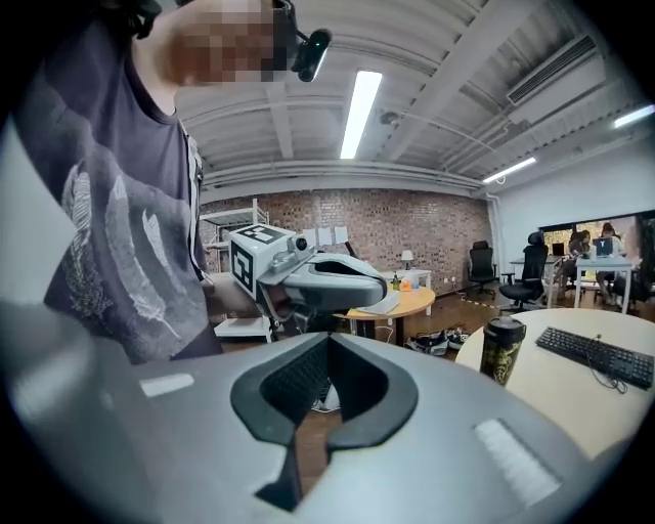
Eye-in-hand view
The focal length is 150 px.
In terms of distance to the camera, between point (351, 131) and point (391, 313) the larger belongs to point (351, 131).
The vector from point (231, 172) to point (460, 178) has a length of 4.3 meters.
Point (400, 148) is at a depth of 2.0 meters.
Looking through the camera, point (398, 216) is about 2.8 meters away.
The estimated depth of point (231, 172) from the camera is 2.0 meters.
The real-world distance between point (391, 313) and point (261, 232) is approximately 0.9 meters.
Point (261, 232) sits 0.2 meters from the camera.
